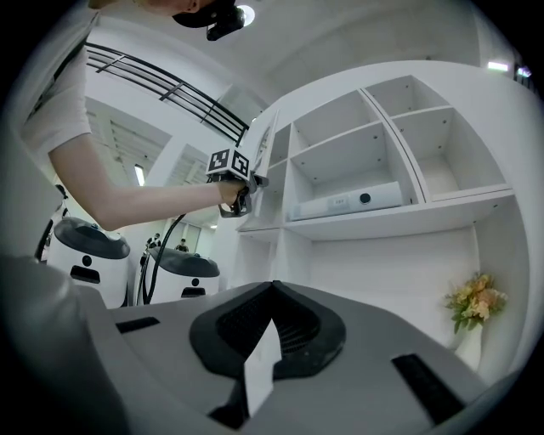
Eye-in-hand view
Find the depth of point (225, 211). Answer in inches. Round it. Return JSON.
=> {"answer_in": 13}
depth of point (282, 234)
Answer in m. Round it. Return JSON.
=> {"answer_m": 0.43}
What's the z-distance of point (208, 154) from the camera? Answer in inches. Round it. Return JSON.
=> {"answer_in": 63}
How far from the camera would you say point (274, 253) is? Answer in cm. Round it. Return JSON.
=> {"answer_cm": 71}
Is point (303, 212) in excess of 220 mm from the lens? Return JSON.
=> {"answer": true}
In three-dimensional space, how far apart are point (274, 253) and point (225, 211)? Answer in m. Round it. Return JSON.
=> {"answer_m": 0.46}
